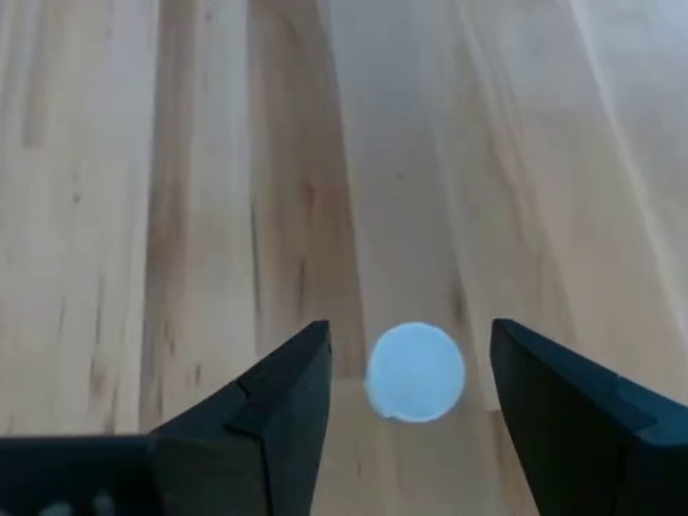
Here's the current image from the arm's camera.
the white cap axial distance ahead of gripper ... 1.0 centimeters
wrist frame vert delta from the gripper axis to the white cap ... 1.6 centimeters down
